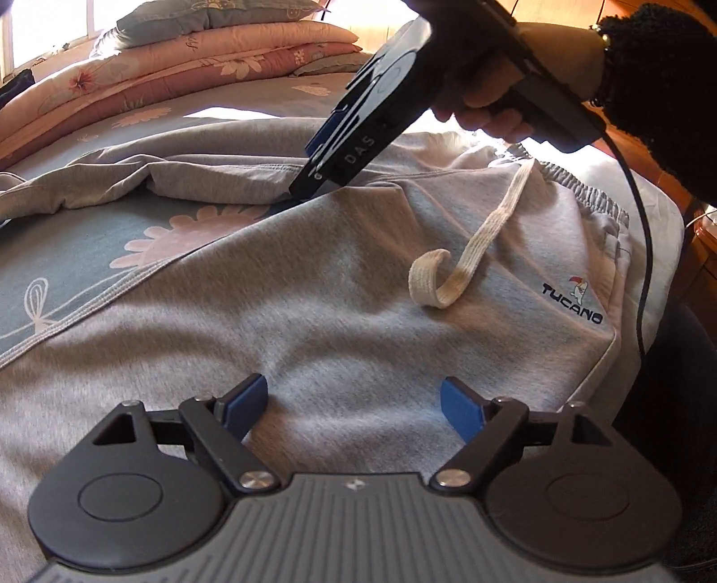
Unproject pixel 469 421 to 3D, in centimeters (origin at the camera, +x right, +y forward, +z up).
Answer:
(4.1, 11.0, -4.3)

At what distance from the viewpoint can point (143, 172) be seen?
0.896 feet

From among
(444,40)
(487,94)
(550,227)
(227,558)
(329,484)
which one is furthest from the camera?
(550,227)

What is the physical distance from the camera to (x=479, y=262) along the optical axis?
8.89 inches

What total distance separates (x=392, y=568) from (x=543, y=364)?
0.531 ft

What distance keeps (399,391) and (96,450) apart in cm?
13.2

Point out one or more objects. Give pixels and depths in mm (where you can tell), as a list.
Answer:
- blue-green floral bedspread [89, 238]: 236 mm
- cream drawstring [461, 269]: 216 mm
- dark fuzzy sleeve [663, 85]

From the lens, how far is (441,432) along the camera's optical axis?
0.143m

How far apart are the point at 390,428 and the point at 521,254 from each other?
17.1 cm

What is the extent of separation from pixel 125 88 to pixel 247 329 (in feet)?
2.999

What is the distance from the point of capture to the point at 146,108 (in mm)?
612

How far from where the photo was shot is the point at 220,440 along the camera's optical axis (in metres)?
0.074

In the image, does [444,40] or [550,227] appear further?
[550,227]

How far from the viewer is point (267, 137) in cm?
32.4

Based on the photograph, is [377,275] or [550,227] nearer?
[377,275]

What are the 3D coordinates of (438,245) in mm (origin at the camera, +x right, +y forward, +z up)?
(61, 238, 42)

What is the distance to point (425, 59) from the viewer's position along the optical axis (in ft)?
0.424

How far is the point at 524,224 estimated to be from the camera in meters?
0.266
